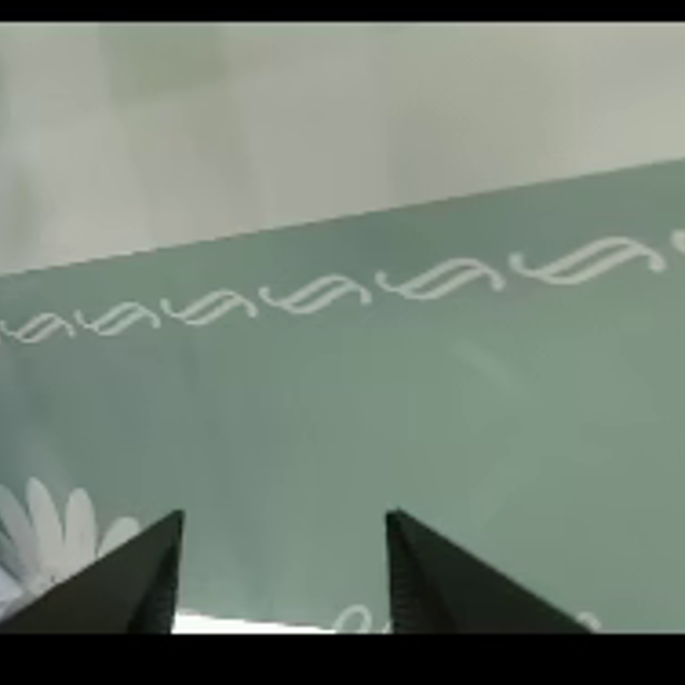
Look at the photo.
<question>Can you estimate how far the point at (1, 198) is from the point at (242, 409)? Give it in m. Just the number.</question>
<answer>0.115</answer>
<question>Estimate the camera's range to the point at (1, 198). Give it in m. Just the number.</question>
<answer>0.286</answer>
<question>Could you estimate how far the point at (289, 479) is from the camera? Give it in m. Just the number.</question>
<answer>0.265</answer>
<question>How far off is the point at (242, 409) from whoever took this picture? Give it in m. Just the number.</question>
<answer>0.265</answer>
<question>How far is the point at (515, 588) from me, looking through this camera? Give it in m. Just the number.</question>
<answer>0.153</answer>
